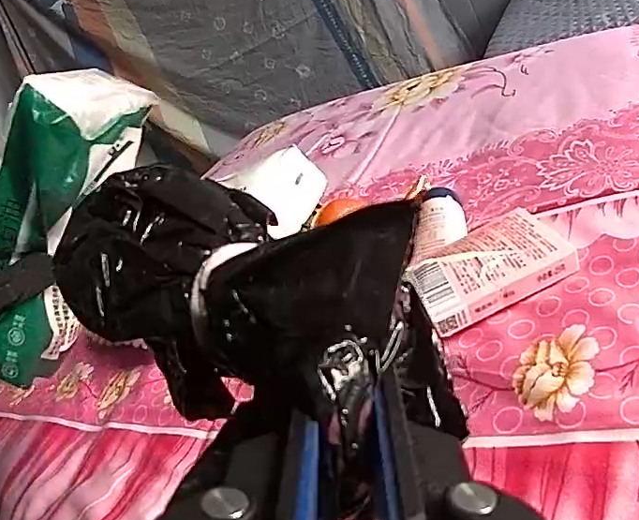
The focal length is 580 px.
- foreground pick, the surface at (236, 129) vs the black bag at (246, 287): the black bag at (246, 287)
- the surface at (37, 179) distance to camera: 22.9cm
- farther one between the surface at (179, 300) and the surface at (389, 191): the surface at (389, 191)
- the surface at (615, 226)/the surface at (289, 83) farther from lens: the surface at (289, 83)
